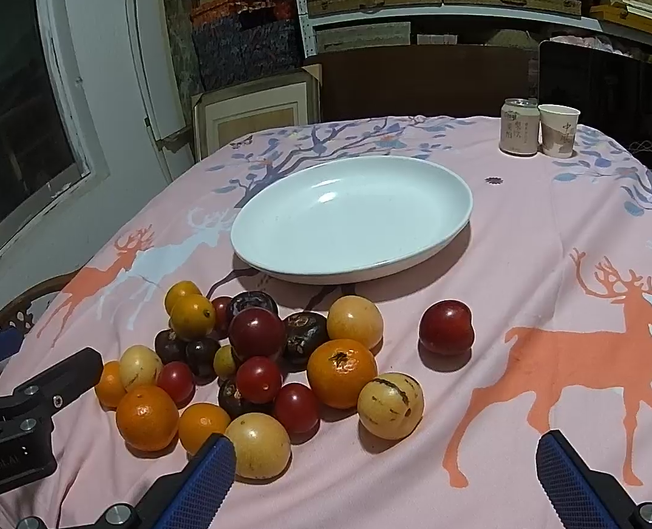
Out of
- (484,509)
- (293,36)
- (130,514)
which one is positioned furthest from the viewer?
(293,36)

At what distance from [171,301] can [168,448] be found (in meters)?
0.14

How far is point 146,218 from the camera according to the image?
56.5 centimetres

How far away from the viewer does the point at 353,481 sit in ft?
0.59

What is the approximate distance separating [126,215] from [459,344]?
1.60m

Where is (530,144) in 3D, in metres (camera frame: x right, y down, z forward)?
(0.320, -0.211, 0.526)

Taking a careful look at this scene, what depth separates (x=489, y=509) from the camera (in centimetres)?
15.0

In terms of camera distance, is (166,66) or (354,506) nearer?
(354,506)

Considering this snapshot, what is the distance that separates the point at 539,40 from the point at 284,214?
1400mm

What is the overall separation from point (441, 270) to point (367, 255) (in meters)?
0.07

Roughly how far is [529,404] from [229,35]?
6.302 ft

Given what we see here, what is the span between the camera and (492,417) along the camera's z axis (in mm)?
198

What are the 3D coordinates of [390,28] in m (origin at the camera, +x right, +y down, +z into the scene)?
(0.210, -0.986, 1.306)

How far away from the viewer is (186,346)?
0.27 m

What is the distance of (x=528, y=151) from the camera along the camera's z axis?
1.745 ft

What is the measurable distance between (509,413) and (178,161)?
1847 millimetres

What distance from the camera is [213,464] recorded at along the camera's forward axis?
0.294 feet

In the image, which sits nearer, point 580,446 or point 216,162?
point 580,446

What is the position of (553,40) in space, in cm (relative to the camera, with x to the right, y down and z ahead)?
(80.5, -92.7, 106.0)

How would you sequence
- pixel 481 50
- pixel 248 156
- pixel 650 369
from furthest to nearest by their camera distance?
pixel 481 50
pixel 248 156
pixel 650 369

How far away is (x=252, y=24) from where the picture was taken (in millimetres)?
1526

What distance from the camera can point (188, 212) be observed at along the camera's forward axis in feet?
1.74
